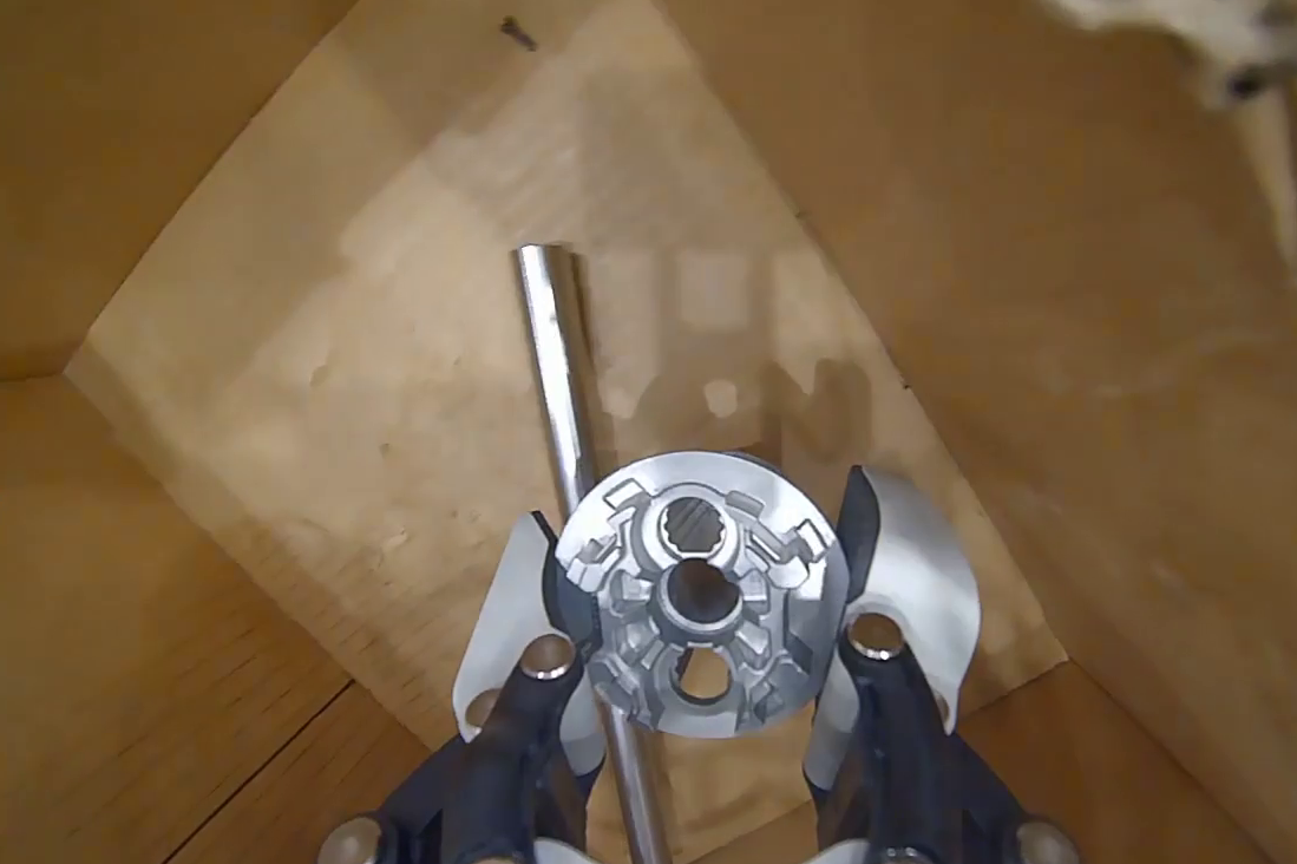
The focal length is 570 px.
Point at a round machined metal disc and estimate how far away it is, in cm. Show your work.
Location: (698, 604)
Opposite edges: (671, 454), (748, 731)
Size in the image = sqrt((748 - 671)^2 + (731 - 454)^2) = 288 px
True size ≈ 5.4 cm
Distance from the camera = focal length * true size / size in the image = 570 * 5.4 / 288 = 10.7 cm
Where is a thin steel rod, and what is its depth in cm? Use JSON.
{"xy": [562, 372], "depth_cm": 15.9}
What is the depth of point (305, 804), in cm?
17.0
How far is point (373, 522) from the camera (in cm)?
18.8
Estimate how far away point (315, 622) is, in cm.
20.0
